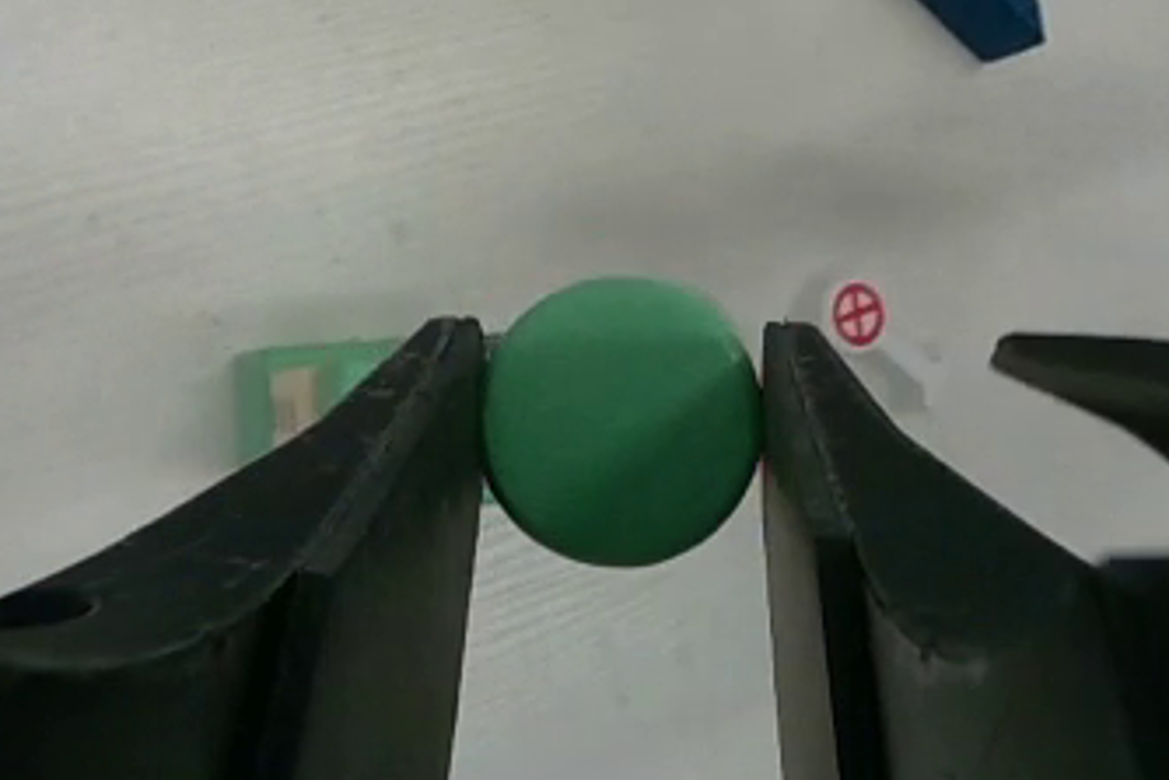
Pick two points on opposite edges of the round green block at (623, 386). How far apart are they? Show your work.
Actual size ≈ 2.9 cm
Edge pixels: (623, 278), (623, 564)
Size in the image = 564 - 278 = 286 px
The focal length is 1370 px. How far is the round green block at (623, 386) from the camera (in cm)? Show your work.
Distance = focal length × actual size / size in the image = 1370 × 2.9 / 286 = 13.9 cm
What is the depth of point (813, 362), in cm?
12.9
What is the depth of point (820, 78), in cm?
41.3
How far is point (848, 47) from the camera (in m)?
0.420
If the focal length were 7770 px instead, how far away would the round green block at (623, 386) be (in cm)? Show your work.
Distance = focal length × actual size / size in the image = 7770 × 2.9 / 286 = 78.8 cm
